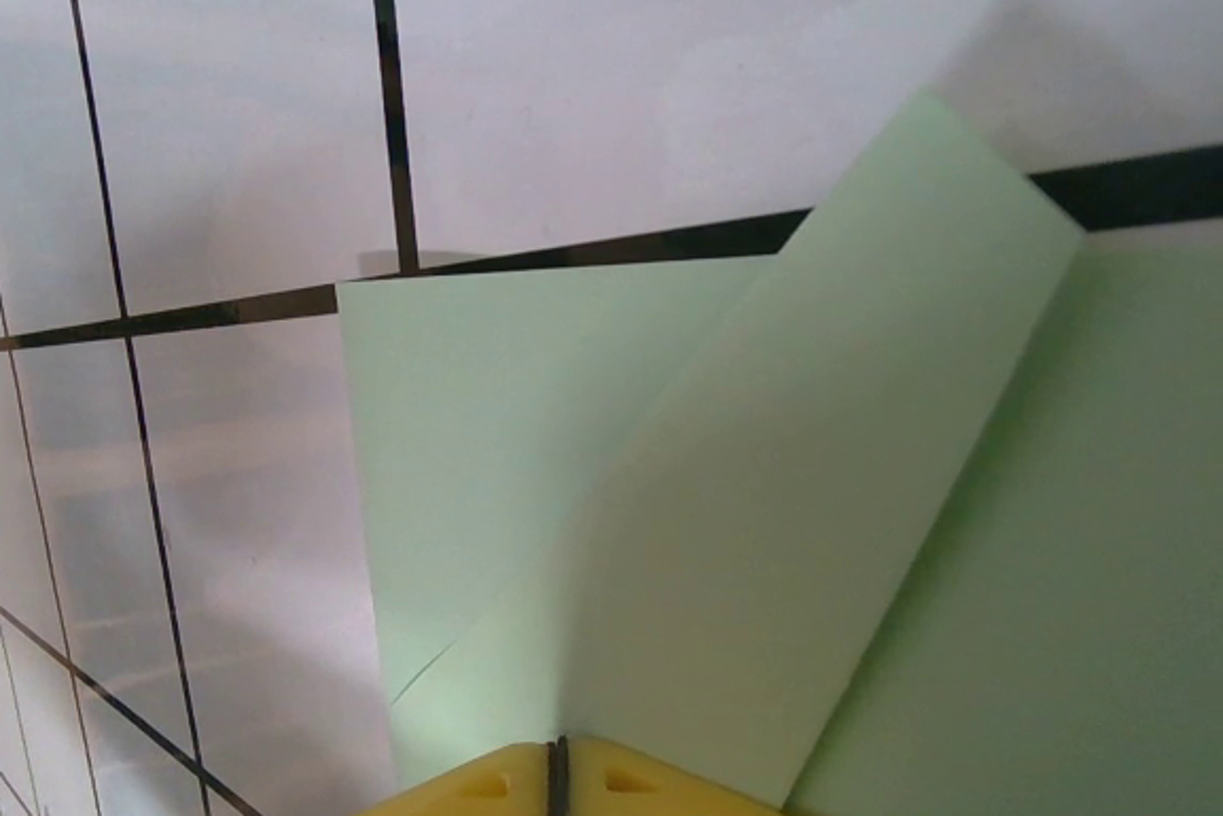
* **the paper at (694, 619) depth estimate:** 8 cm
* **the paper at (694, 619) - width:** 3 cm
